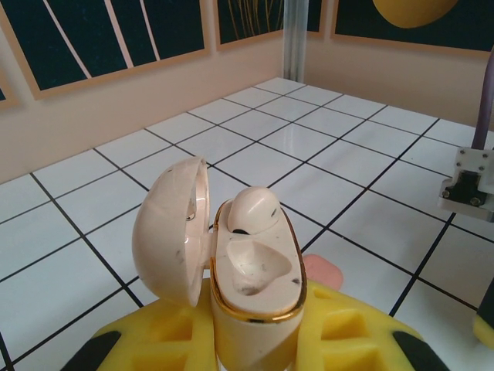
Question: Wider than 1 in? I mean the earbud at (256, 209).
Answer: No

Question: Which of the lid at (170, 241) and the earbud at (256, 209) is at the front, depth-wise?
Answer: The lid

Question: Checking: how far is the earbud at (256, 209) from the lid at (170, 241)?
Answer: 3.0 cm

